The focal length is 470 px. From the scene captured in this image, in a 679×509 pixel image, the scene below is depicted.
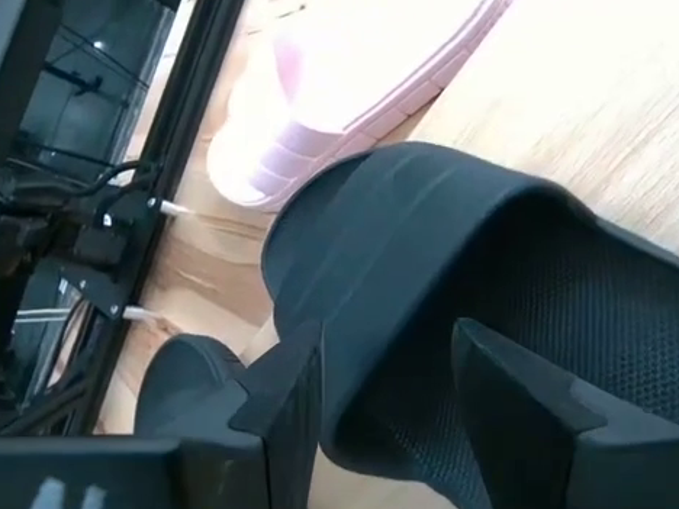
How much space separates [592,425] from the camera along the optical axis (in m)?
0.06

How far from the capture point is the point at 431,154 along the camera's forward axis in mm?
143

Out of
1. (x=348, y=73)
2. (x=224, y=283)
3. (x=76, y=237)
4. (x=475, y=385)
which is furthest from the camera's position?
(x=76, y=237)

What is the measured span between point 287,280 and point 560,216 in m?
0.09

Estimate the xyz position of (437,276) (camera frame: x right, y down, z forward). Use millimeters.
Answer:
(24, 5, 112)

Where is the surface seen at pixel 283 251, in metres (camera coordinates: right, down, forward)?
(-0.024, -0.001, 0.206)

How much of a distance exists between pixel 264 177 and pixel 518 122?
0.570 feet

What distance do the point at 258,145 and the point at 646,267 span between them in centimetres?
23.1

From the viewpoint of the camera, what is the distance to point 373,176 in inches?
5.94

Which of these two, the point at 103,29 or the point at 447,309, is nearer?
the point at 447,309

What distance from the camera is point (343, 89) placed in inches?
11.40

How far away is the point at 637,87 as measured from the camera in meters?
0.15

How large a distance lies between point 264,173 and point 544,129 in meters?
0.18

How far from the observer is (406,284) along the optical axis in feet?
0.39

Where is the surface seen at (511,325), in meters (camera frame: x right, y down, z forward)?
(0.050, 0.021, 0.136)

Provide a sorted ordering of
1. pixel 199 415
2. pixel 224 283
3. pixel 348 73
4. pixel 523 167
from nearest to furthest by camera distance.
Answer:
pixel 199 415 < pixel 523 167 < pixel 348 73 < pixel 224 283

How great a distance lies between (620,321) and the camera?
0.12 m

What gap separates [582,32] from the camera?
0.17m

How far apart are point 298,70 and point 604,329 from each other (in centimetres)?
24.4

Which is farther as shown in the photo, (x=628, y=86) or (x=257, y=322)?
(x=257, y=322)

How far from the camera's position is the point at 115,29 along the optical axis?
310.4cm

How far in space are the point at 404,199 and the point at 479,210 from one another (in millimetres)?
27

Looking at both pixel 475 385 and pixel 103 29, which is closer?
pixel 475 385
